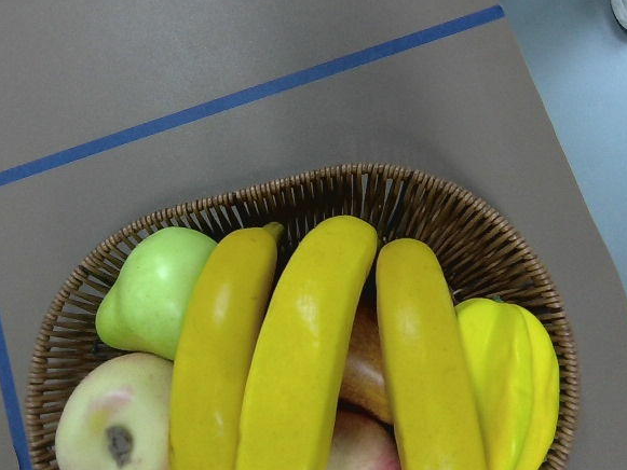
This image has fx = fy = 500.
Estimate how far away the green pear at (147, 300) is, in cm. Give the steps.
Real size ≈ 7.4 cm
Opposite edges: (129, 350), (175, 226)
Size in pixels = √((175 − 129)² + (350 − 226)²) = 132 px
Depth = focal length × real size / size in pixels = 500 × 7.4 / 132 = 28.0 cm
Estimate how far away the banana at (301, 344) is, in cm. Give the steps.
Real size ≈ 3.7 cm
Opposite edges: (259, 335), (346, 355)
Size in pixels = √((346 − 259)² + (355 − 335)²) = 89 px
Depth = focal length × real size / size in pixels = 500 × 3.7 / 89 = 20.8 cm
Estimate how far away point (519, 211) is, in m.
0.319
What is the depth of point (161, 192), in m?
0.341
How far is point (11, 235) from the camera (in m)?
0.346
